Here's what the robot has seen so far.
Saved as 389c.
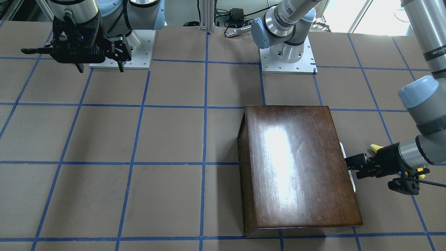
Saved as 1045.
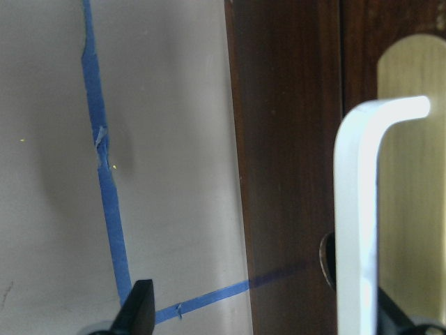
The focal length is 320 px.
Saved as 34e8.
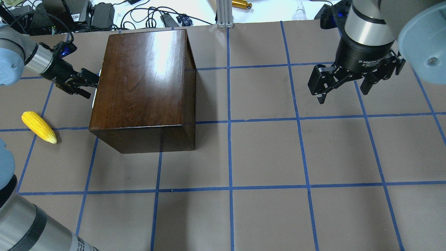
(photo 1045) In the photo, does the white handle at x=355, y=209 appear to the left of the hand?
no
